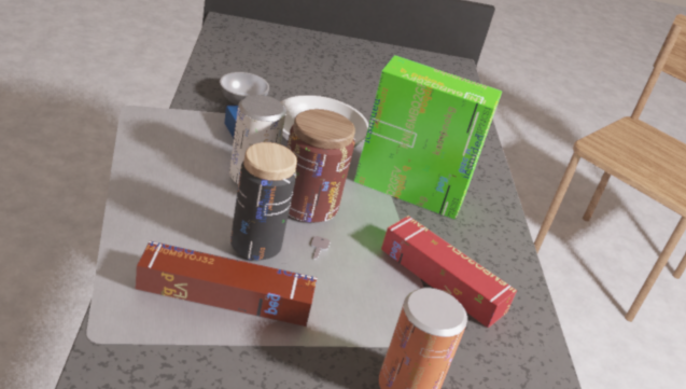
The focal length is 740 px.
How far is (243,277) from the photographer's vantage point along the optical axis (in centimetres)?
85.8

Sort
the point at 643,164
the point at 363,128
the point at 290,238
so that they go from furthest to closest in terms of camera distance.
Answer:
the point at 643,164 → the point at 363,128 → the point at 290,238

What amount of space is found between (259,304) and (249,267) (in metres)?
0.046

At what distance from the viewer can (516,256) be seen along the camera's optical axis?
1.059m

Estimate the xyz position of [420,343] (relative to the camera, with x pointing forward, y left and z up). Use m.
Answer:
(0.743, -0.077, -0.147)

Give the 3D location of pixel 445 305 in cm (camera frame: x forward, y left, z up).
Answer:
(76.3, -10.4, -11.3)

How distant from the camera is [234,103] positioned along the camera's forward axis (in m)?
1.240

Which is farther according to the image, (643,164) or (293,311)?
(643,164)

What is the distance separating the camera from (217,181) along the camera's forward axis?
3.484 ft

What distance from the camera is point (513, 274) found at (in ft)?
3.365

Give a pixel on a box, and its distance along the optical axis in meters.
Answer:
(225, 282), 0.845 meters

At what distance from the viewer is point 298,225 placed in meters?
1.017

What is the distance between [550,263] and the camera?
2.637 meters

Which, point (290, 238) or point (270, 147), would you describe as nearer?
point (270, 147)

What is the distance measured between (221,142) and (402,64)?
307 millimetres

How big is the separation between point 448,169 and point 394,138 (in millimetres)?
89

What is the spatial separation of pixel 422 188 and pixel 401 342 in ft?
1.221

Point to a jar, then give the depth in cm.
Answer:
(319, 163), 96.3 cm

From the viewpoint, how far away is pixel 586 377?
2219 mm
